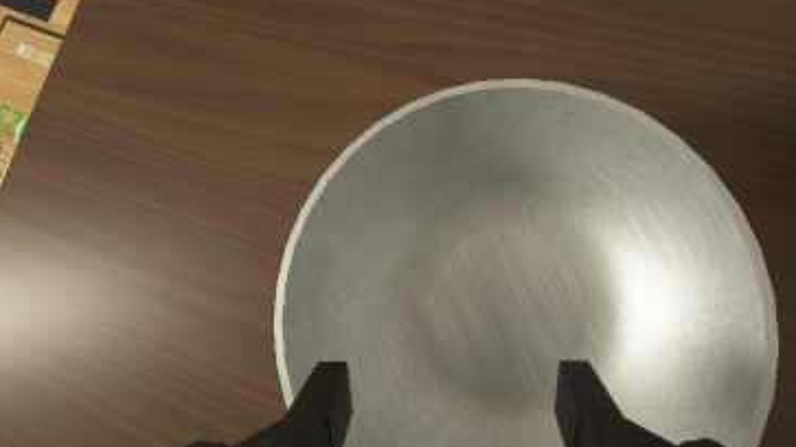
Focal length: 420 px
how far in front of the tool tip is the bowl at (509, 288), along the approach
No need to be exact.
0.06m
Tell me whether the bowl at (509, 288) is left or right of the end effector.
right
